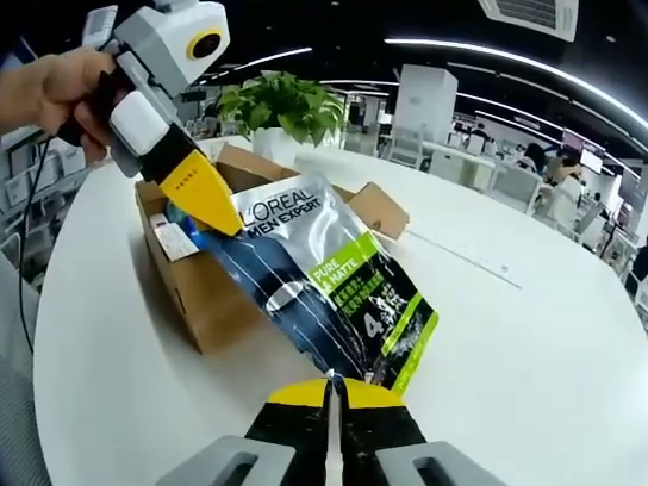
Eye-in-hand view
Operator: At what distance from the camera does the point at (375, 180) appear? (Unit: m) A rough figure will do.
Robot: 0.71 meters
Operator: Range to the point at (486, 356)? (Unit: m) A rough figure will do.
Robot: 0.19 meters
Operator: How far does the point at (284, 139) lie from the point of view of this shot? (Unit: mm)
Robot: 685 millimeters
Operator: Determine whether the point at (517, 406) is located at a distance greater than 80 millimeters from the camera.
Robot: yes
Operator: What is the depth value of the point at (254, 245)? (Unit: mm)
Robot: 132 millimeters
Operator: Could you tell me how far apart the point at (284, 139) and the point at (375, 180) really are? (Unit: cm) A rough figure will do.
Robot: 29 centimeters
